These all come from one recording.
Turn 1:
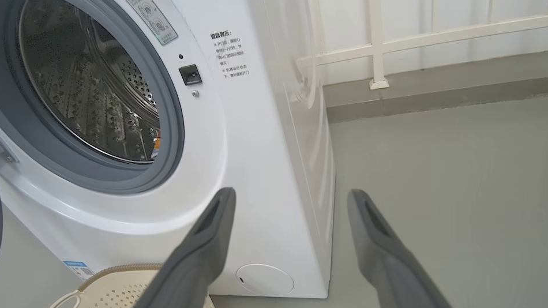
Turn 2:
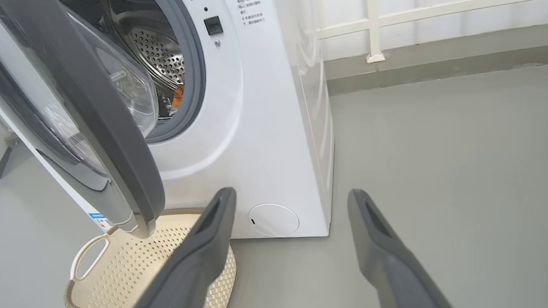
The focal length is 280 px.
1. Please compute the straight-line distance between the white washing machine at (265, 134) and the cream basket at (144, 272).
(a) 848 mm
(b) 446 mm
(b) 446 mm
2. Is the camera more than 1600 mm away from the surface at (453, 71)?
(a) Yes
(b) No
(b) No
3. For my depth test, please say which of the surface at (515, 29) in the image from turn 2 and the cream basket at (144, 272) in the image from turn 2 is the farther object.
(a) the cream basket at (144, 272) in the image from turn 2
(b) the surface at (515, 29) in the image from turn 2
(b) the surface at (515, 29) in the image from turn 2
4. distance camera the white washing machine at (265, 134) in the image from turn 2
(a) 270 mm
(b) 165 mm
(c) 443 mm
(c) 443 mm
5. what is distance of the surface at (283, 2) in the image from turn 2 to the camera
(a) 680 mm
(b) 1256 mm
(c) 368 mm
(c) 368 mm
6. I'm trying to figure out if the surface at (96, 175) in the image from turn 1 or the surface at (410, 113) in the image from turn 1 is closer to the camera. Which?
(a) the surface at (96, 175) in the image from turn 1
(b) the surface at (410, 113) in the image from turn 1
(a) the surface at (96, 175) in the image from turn 1
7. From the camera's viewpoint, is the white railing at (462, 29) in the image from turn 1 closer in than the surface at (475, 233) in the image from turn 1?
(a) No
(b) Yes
(a) No
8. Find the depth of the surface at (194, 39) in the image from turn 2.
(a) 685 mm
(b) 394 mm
(b) 394 mm
